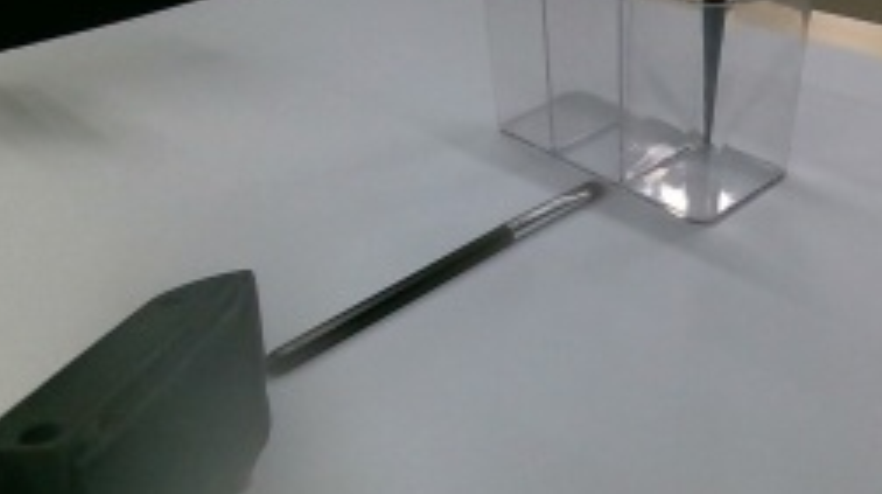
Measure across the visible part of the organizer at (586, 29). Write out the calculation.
Actual size ≈ 13.3 cm
Opposite edges: (486, 32), (799, 73)
Size in the image = √((799 - 486)² + (73 - 32)²) = 316 px
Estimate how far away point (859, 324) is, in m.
0.24
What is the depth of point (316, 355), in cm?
24.6
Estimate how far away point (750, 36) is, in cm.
25.3
